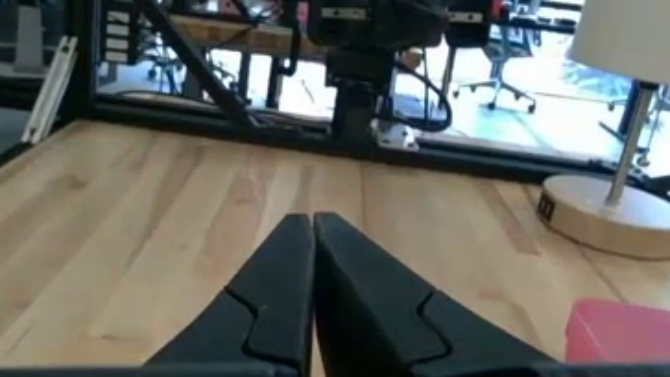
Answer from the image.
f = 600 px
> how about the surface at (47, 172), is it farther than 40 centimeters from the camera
Yes.
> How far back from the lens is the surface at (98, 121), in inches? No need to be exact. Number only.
30
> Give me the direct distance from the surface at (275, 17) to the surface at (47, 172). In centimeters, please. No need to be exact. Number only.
148
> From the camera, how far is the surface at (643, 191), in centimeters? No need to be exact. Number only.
76
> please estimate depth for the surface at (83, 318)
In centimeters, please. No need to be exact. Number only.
39
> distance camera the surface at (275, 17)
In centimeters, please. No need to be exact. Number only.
196
